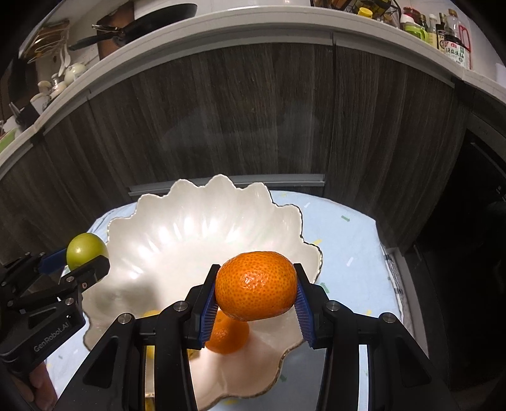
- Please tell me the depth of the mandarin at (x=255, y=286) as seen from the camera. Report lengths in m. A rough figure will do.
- 0.08 m
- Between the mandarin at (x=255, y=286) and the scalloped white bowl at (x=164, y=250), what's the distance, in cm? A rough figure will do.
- 22 cm
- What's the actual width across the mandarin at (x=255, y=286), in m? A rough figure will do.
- 0.04 m
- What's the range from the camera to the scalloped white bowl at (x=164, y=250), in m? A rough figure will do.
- 0.26 m
